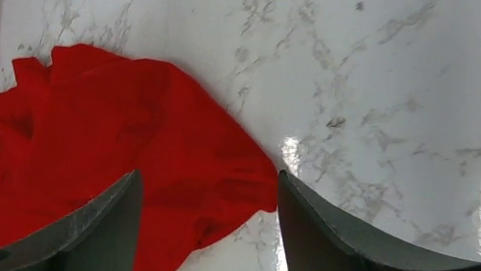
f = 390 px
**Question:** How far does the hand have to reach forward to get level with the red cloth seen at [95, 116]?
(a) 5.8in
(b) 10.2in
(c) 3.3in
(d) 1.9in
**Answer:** (a) 5.8in

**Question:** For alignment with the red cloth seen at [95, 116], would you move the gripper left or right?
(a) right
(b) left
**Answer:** (b) left

